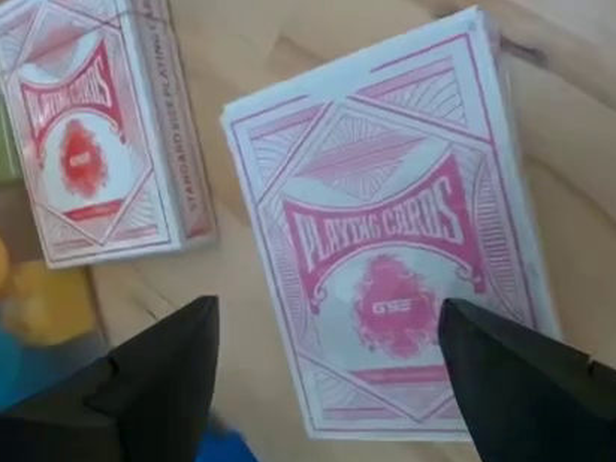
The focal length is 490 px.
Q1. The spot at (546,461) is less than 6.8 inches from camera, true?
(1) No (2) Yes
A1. (2) Yes

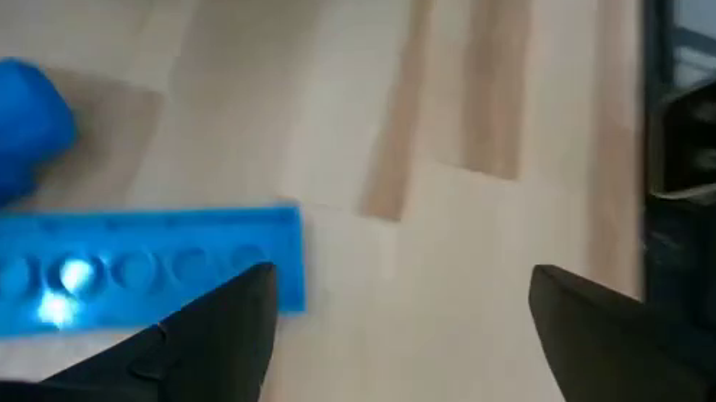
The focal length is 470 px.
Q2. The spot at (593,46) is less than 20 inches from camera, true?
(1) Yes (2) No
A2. (1) Yes

